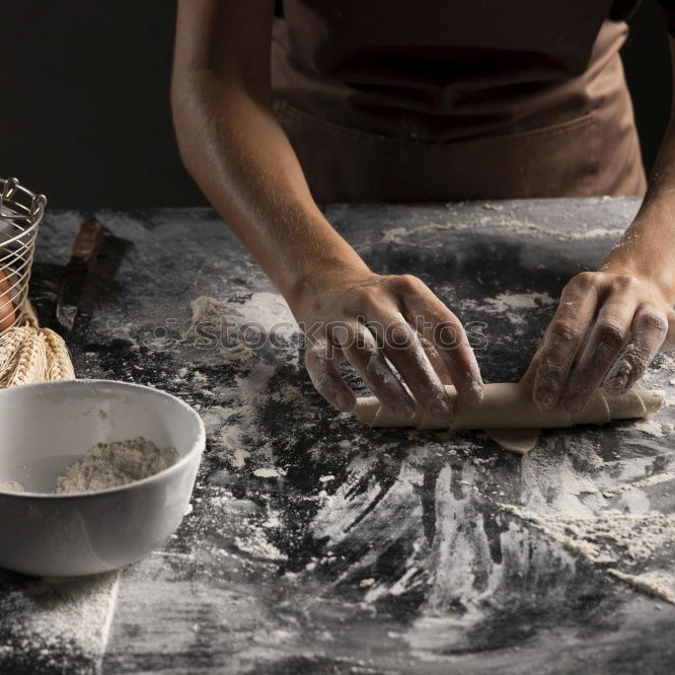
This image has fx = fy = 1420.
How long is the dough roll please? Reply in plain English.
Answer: 20.3 centimetres, roughly.
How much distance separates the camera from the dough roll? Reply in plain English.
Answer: About 94.1 centimetres.
